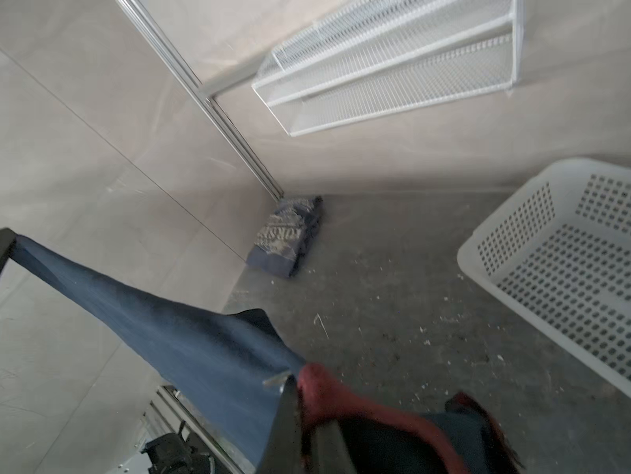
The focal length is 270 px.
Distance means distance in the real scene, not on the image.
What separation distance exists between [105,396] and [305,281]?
57.3 cm

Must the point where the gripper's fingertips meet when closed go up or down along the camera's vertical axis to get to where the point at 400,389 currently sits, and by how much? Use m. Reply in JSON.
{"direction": "down", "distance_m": 0.207}

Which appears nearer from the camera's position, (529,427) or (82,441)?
(529,427)

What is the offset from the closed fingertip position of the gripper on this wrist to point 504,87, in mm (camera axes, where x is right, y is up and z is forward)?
(256, 238, 266)

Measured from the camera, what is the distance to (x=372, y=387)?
1.655ft

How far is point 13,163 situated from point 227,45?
505 mm

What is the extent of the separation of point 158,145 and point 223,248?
354 millimetres

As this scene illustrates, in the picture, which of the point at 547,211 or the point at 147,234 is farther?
the point at 147,234

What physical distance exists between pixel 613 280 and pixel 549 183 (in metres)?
0.169

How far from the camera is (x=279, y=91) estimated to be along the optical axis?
1.761ft

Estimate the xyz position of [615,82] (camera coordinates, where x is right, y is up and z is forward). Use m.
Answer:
(0.439, 0.212, 0.397)

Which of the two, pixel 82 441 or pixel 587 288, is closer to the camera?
pixel 587 288

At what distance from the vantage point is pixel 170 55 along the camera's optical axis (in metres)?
0.711

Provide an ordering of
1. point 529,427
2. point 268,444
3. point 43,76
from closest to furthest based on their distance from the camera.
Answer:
point 268,444 < point 529,427 < point 43,76

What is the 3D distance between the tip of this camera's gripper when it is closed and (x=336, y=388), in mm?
16

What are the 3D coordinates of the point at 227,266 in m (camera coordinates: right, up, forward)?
(-0.314, -0.098, 0.935)

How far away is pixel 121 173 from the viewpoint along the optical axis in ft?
2.184

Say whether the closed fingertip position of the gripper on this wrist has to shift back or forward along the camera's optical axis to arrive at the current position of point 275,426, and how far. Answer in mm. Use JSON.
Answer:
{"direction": "back", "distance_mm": 28}

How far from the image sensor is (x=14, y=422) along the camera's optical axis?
1.775ft

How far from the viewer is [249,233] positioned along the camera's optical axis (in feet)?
3.270

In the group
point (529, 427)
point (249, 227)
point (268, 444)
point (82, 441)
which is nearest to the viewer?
point (268, 444)

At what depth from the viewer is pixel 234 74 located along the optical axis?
68.3cm

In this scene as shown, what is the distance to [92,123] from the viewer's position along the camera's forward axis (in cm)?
61.2

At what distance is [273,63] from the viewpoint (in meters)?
0.559

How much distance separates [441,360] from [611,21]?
1.678 feet

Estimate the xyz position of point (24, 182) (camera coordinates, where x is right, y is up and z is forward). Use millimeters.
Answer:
(-600, 106, 535)

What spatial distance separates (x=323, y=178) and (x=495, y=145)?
0.475 metres
